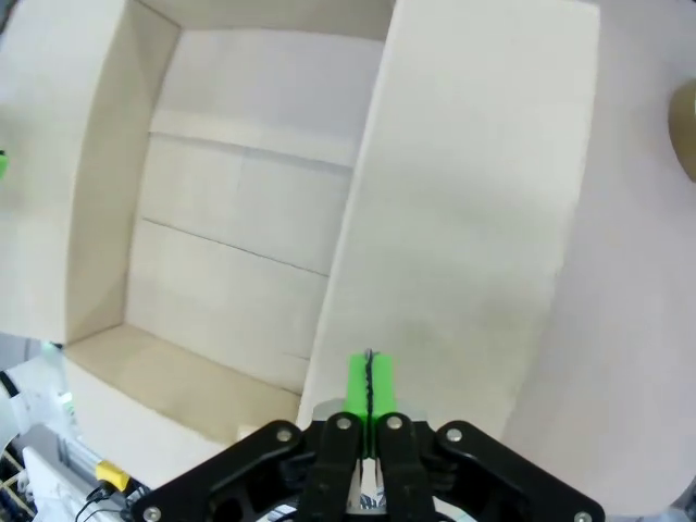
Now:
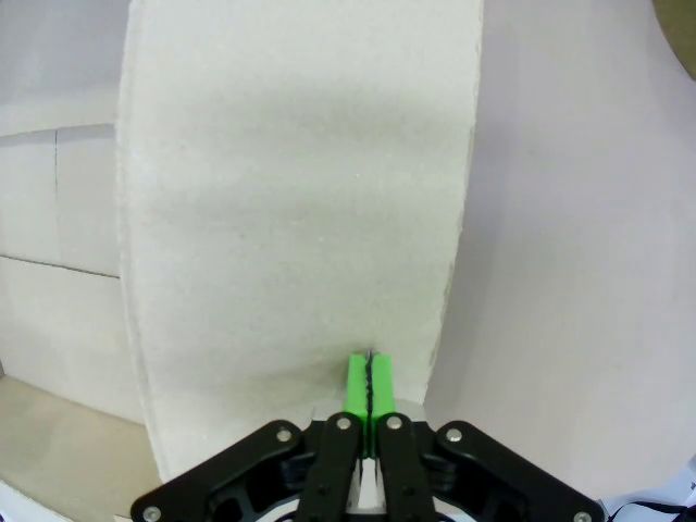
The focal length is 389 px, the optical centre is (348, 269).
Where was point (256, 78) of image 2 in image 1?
[431, 163]
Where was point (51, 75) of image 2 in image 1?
[247, 107]
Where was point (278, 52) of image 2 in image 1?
[443, 153]
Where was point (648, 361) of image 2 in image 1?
[639, 390]
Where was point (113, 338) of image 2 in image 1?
[254, 305]
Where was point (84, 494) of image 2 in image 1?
[200, 413]
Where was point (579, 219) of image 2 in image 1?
[591, 272]
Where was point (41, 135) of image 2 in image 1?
[232, 147]
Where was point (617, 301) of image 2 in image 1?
[615, 336]
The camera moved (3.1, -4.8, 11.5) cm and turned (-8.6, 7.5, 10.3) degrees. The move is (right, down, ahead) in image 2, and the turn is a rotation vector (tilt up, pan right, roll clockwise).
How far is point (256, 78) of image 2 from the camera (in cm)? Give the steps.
Match in image 1: (431, 163)
Lens distortion: too large to triangulate
Depth ≈ 9.4 cm
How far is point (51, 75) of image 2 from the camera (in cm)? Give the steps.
Match in image 1: (247, 107)
Lens distortion: too large to triangulate
Depth ≈ 17.9 cm
